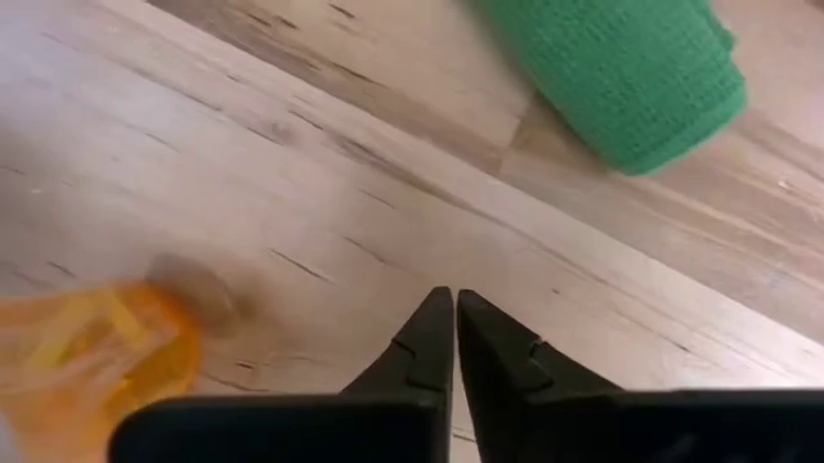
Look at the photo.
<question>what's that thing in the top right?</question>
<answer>It's a green cloth, folded or rolled up.</answer>
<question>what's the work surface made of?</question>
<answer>It looks like wood, with light planks and visible dark grain marks.</answer>
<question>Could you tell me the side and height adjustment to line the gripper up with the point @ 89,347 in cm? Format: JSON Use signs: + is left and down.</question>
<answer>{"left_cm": 8.6, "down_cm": 0.2}</answer>
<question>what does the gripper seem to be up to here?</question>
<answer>It looks to be moving over a tabletop with a few items on it, with its jaws closed or nearly so, but the exact task isn't clear.</answer>
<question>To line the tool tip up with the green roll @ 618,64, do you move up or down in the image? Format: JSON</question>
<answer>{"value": "up"}</answer>
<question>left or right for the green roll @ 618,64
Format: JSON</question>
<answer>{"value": "right"}</answer>
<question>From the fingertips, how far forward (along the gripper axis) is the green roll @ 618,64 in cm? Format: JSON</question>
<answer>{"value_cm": 0.6}</answer>
